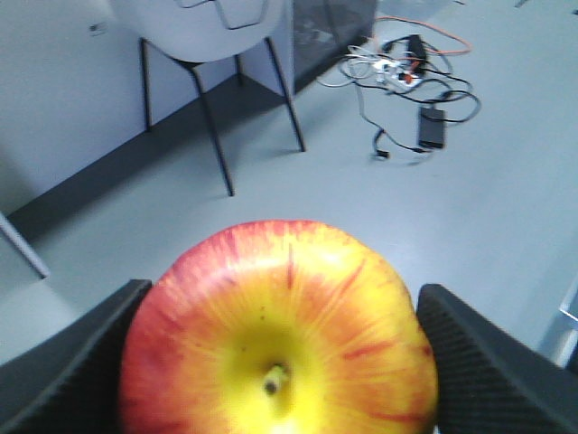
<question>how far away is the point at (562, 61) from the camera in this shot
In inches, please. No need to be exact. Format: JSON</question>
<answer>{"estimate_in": 84}</answer>
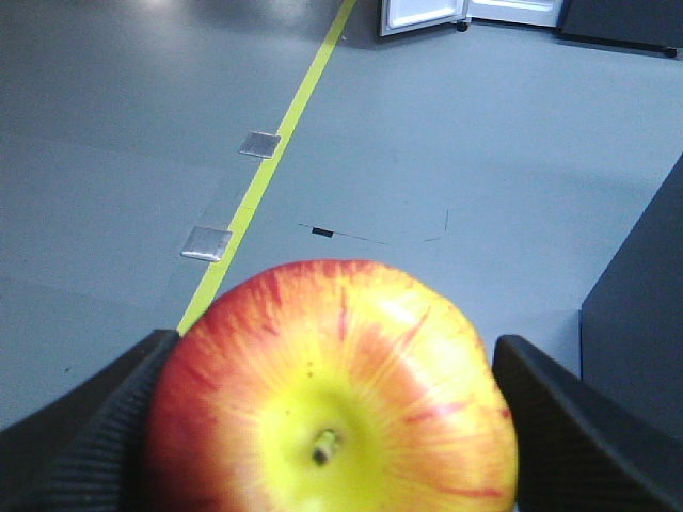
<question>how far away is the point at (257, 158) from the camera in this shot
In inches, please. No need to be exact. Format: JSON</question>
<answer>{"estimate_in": 70}</answer>
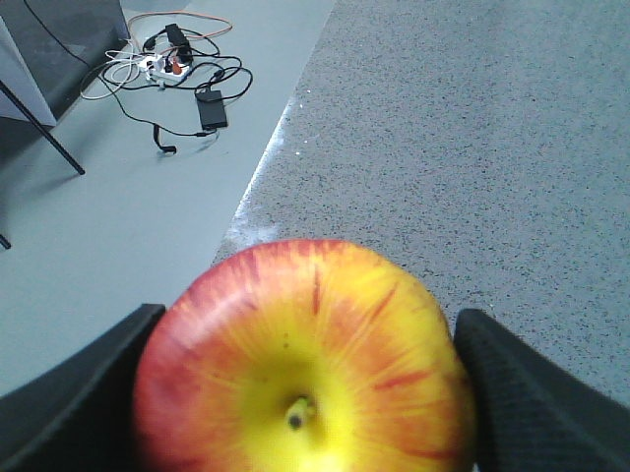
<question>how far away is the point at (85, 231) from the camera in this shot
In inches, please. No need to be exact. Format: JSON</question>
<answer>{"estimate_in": 63}</answer>
